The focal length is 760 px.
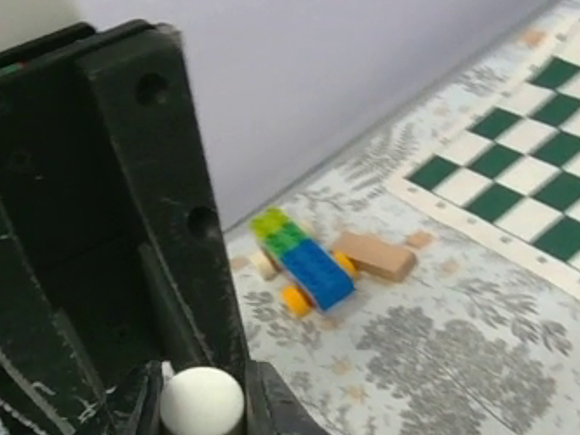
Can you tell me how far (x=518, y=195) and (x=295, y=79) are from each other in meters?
0.28

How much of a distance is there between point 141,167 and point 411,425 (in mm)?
399

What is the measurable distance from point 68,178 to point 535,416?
0.40 m

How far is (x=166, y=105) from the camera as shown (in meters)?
0.17

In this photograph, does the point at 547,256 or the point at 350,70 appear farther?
the point at 350,70

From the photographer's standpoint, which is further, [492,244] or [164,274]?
[492,244]

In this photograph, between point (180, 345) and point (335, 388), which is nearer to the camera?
point (180, 345)

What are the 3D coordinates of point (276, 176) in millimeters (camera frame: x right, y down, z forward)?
(-18, -44, 848)

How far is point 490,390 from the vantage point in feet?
1.69

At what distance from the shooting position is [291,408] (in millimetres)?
112

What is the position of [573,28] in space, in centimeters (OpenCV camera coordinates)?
(26.0, -17.3, 74.8)

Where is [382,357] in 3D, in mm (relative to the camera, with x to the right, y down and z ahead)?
(68, 106, 568)

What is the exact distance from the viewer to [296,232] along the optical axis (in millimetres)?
635

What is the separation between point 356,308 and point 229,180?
270 millimetres

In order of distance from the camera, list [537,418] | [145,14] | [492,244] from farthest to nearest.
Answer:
[145,14] > [492,244] > [537,418]

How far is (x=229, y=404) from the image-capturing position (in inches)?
5.07

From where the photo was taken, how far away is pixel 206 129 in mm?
788

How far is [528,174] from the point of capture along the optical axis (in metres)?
0.65

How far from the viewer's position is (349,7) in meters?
0.80

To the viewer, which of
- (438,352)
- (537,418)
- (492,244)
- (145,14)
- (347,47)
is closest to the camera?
(537,418)

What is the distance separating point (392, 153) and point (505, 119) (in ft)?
0.34

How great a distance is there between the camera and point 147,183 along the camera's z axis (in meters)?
0.17

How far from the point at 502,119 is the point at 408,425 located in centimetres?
32.0
